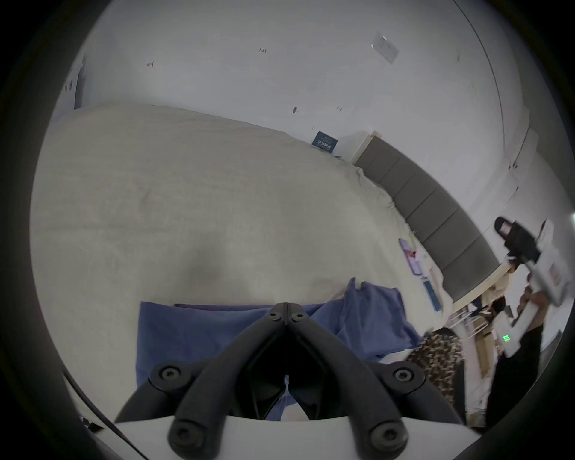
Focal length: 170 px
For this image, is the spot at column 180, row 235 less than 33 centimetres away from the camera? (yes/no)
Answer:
yes
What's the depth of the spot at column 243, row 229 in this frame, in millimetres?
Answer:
298 millimetres
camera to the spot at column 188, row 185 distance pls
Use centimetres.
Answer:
30.0 centimetres
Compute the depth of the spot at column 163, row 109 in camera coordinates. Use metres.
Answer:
0.567 metres
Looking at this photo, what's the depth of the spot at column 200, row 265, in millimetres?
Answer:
219 millimetres
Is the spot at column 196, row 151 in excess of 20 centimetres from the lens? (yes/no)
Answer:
yes
